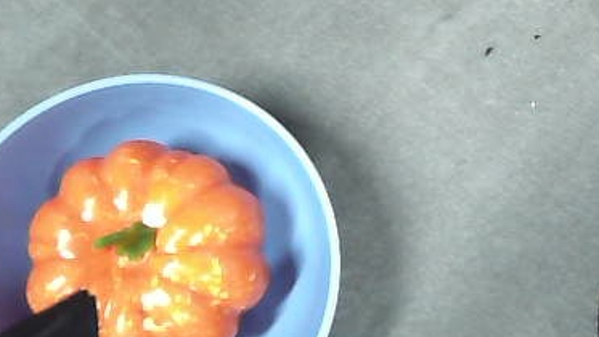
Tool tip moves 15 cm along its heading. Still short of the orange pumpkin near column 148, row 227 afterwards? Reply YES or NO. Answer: NO.
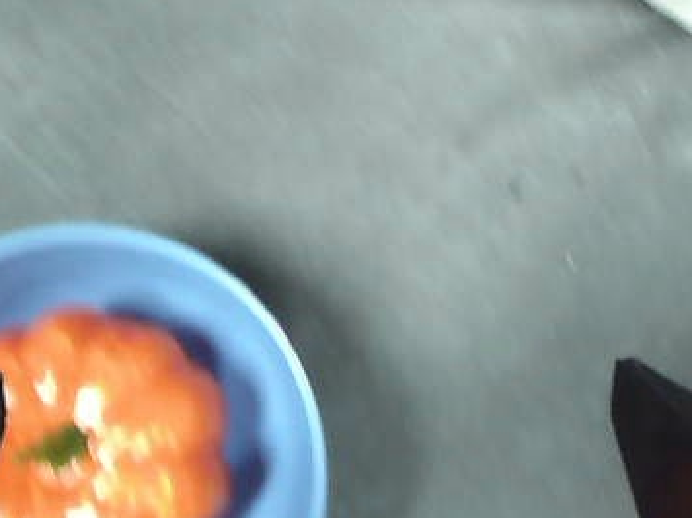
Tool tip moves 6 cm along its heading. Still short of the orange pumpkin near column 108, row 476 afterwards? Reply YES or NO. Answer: YES.
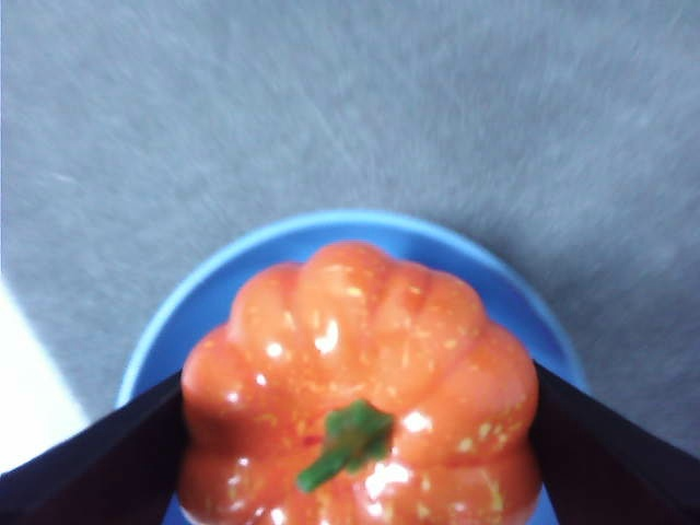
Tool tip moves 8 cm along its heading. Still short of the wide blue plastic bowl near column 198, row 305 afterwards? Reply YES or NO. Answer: NO.
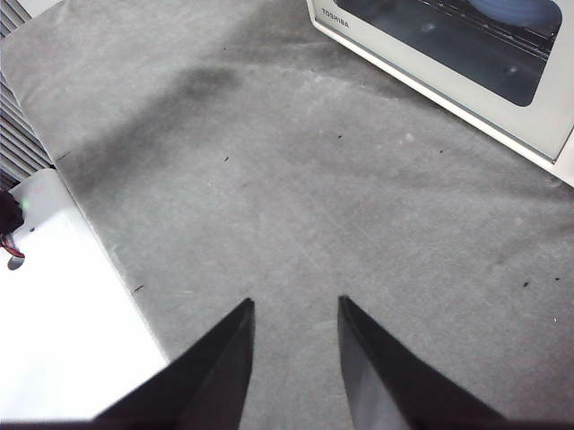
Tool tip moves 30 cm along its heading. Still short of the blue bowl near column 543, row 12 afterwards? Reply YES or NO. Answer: NO.
